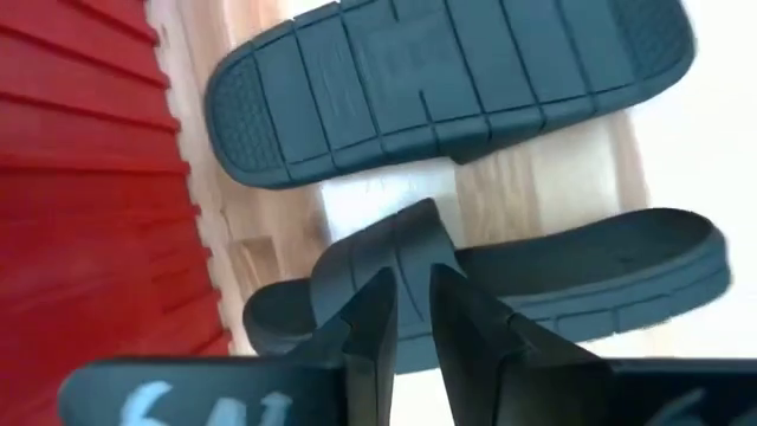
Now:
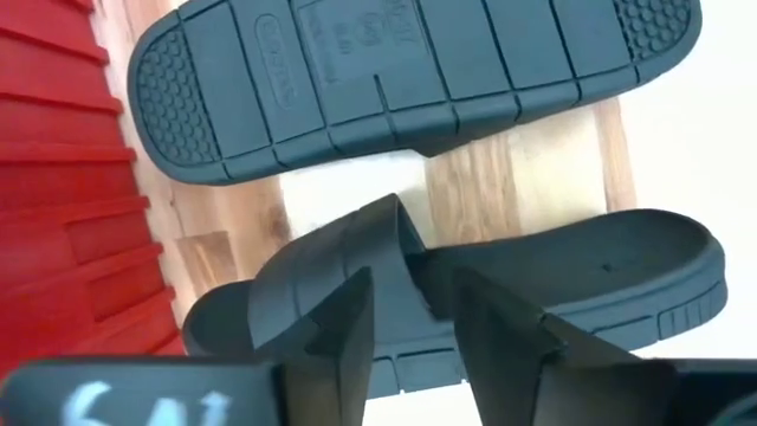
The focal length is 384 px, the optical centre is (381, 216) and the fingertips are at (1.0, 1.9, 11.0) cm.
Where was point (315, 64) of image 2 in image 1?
[368, 83]
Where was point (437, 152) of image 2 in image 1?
[469, 160]
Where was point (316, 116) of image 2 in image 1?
[369, 127]
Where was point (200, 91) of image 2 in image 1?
[268, 107]
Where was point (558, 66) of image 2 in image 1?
[575, 83]
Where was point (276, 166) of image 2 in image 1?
[332, 170]
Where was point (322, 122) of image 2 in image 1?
[374, 132]
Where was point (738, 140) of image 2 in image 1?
[737, 146]
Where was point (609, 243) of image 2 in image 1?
[621, 238]
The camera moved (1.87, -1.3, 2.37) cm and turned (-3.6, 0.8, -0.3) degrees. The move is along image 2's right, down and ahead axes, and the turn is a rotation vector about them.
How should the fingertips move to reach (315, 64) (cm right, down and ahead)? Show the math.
In image 1: (368, 83)
Lens distortion: small
Without the rotation = (368, 83) rotated by (3.6, -0.8, 0.3) degrees = (363, 55)
Shift in x = 363 − 315 = 48 px
Pixels from centre = 363 − 381 = -18 px
Depth = (focal length × move right − pixels from centre × move ahead) ÷ shift = (384 × 1.87 − (-18) × 2.37) ÷ 48 = (718.08 − (-42.66)) ÷ 48 = 760.74 ÷ 48 = 15.8 cm
Right of the camera = (x − centre x) × depth ÷ focal length = (315 − 381) × 15.8 ÷ 384 = -2.7 cm
Down from the camera = (y − centre y) × depth ÷ focal length = (64 − 216) × 15.8 ÷ 384 = -6.3 cm
From the fingertips = (right, down, depth) − fingertips = (-2.7, -6.3, 15.8) − (1.0, 1.9, 11.0) = (-3.7, -8.2, 4.8) cm
If I closed now, would that point be between the fingertips? no
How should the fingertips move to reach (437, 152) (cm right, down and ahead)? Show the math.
In image 1: (469, 160)
Lens distortion: small
Without the rotation = (469, 160) rotated by (3.6, -0.8, 0.3) degrees = (465, 136)
Shift in x = 465 − 437 = 28 px
Pixels from centre = 465 − 381 = 84 px
Depth = (focal length × move right − pixels from centre × move ahead) ÷ shift = (384 × 1.87 − 84 × 2.37) ÷ 28 = (718.08 − 199.08) ÷ 28 = 519 ÷ 28 = 18.5 cm
Right of the camera = (x − centre x) × depth ÷ focal length = (437 − 381) × 18.5 ÷ 384 = 2.7 cm
Down from the camera = (y − centre y) × depth ÷ focal length = (152 − 216) × 18.5 ÷ 384 = -3.1 cm
From the fingertips = (right, down, depth) − fingertips = (2.7, -3.1, 18.5) − (1.0, 1.9, 11.0) = (1.7, -5.0, 7.5) cm
If I closed now, would that point be between the fingertips? no
